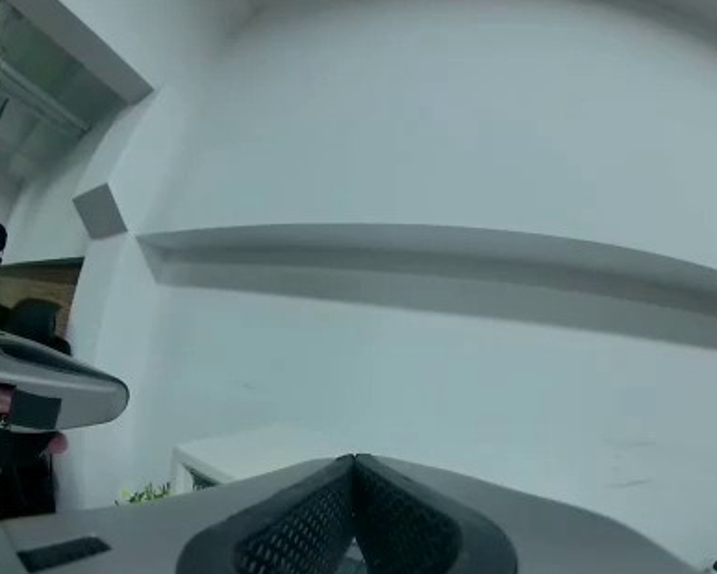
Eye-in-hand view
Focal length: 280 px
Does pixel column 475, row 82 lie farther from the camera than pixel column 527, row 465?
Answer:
Yep.
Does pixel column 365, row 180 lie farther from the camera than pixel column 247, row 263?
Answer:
Nope.
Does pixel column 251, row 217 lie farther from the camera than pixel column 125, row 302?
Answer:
Nope.
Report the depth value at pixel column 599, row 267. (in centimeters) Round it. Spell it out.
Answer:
Fifty-six centimetres.
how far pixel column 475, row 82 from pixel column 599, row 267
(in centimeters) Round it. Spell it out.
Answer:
Sixty centimetres.
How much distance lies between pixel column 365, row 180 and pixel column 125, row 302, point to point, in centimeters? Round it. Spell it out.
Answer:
Ninety-seven centimetres.
